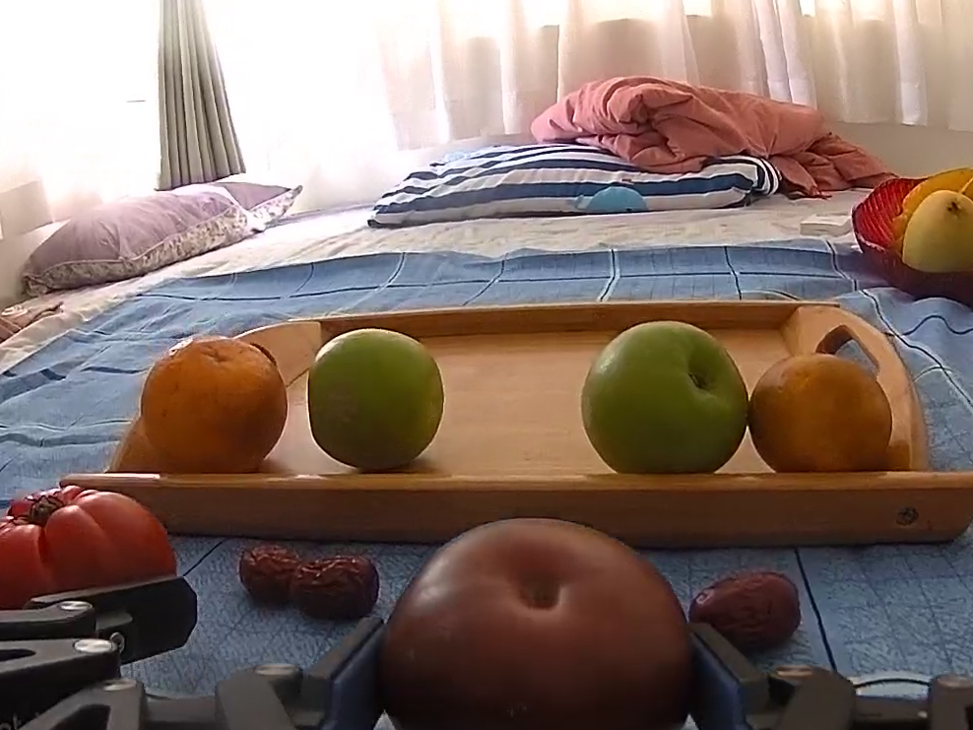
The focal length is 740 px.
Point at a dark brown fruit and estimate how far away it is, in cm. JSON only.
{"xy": [329, 585], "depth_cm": 21.5}
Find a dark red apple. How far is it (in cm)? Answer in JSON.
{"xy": [537, 665], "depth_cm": 10.7}
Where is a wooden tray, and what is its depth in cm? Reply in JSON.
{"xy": [509, 452], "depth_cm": 31.3}
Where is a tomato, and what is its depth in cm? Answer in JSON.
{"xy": [55, 541], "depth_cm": 14.8}
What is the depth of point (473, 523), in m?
0.254
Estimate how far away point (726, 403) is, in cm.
24.4
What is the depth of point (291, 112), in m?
1.676
